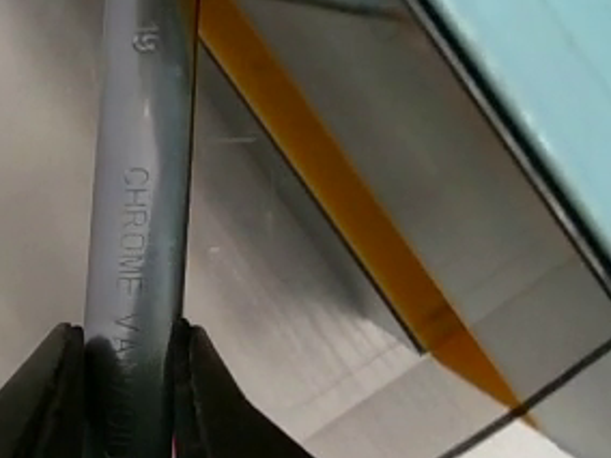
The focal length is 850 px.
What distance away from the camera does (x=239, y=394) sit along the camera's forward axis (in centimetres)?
10.8

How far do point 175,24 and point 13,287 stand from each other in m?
0.174

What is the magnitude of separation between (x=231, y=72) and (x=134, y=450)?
119 mm

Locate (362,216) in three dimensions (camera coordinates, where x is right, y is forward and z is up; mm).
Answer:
(14, 224, 3)

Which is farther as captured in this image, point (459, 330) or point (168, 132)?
point (459, 330)

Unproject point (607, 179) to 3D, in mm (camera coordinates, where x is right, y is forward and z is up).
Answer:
(26, 78, 4)

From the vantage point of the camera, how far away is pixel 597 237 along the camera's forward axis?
0.258 ft

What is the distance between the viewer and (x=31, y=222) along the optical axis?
0.972 ft

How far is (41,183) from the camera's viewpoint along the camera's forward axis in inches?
11.67

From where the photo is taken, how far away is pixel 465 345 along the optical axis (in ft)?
0.718

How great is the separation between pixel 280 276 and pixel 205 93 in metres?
0.072

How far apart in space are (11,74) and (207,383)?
0.219m

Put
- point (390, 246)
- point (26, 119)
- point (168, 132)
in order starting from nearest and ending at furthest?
point (168, 132), point (390, 246), point (26, 119)

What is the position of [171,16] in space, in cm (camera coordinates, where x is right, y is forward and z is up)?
(-2.5, 15.5, 3.9)

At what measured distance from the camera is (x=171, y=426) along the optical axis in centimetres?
13.3

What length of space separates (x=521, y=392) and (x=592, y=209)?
9.0 cm

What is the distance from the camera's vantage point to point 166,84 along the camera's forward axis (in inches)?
6.02

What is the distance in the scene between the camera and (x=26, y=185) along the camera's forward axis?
29.6 centimetres

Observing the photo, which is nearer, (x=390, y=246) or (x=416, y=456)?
(x=390, y=246)

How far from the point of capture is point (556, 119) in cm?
7.7

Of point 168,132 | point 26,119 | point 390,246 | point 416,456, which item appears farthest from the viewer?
point 416,456
